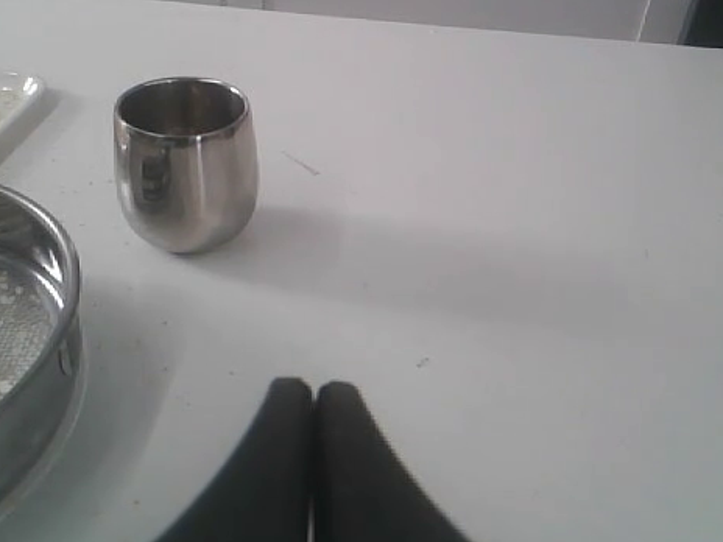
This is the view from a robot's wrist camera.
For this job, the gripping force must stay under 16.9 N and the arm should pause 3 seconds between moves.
Question: What's the distance from my viewpoint to the cup at (187, 167)? Reply in plain English.
Answer: The camera is 0.376 m from the cup at (187, 167).

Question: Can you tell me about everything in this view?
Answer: A white tabletop with a few small marks fills most of the view, with a shiny steel cup standing on it towards the upper left. Part of a round metal sieve-like container shows at the left edge, with the corner of a white tray or dish behind it. Two dark gripper fingers reach in from the bottom.

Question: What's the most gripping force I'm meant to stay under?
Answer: The gripping force must stay under 16.9 N.

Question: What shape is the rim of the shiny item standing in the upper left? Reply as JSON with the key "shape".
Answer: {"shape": "round"}

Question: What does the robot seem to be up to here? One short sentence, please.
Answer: It seems to be holding its gripper over a table of metal kitchenware, perhaps about to handle something, though the exact task isn't clear.

